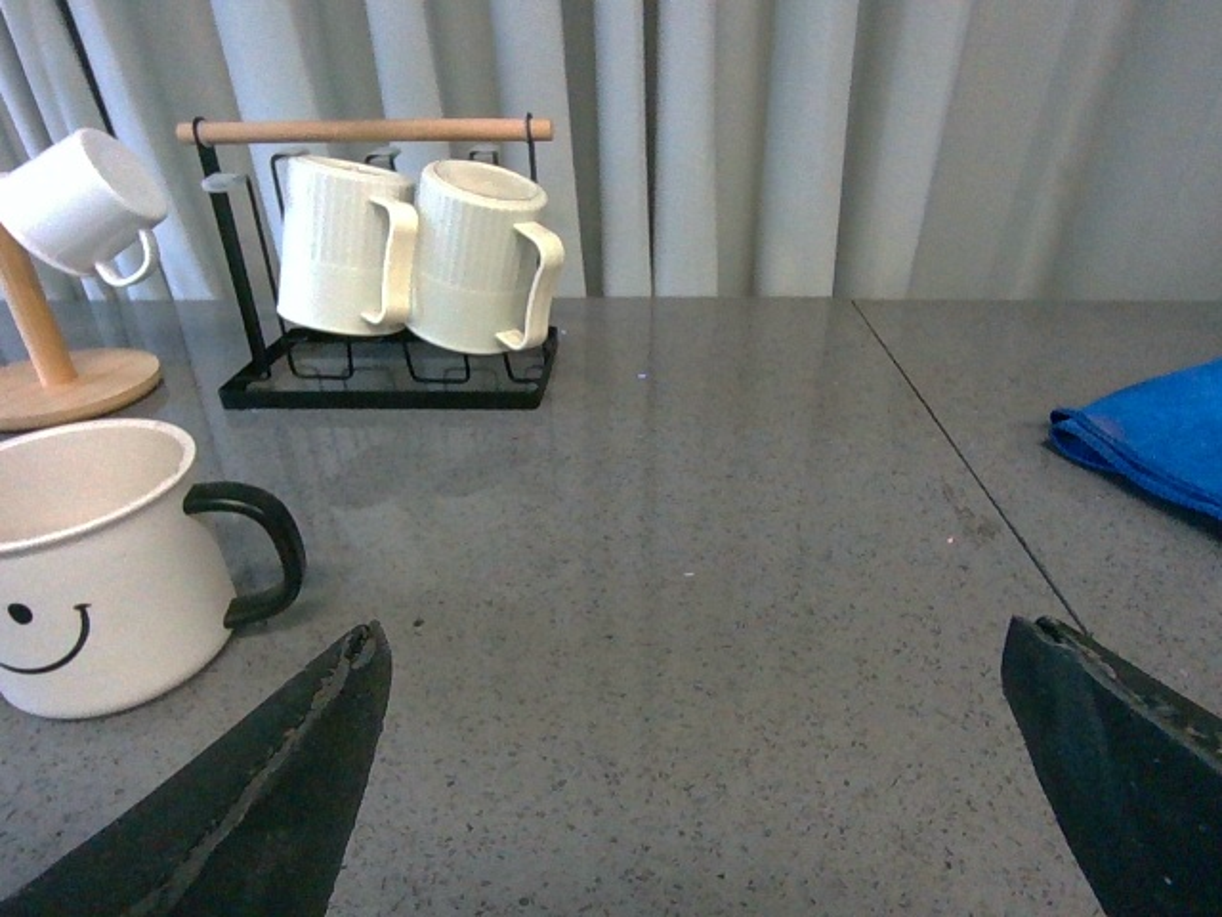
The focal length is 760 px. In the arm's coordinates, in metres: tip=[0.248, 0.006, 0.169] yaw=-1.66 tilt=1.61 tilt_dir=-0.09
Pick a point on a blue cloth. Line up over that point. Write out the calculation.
Blue cloth: pixel (1154, 442)
Where the gripper would land: below the image
Gap right in the image ≈ 0.295 m
Gap up in the image ≈ 0.309 m
Image right, in the arm's axes = (cos(yaw), sin(yaw)) = (cos(-1.66), sin(-1.66)) = (-0.089, -0.996)
Image up, in the arm's axes = (-sin(yaw), cos(yaw)) = (0.996, -0.089)
Move = gap right × image right + gap up × image up = 0.295 × (-0.089, -0.996) + 0.309 × (0.996, -0.089) = (0.282, -0.321) m
Target = tip + move = (0.248, 0.006) + (0.282, -0.321) = (0.530, -0.315) m
Length of the move = √(0.282² + (-0.321)²) = 0.427 m
Lined up to begin with (within 0.02 m)? 0.427 ≥ 0.02, so no
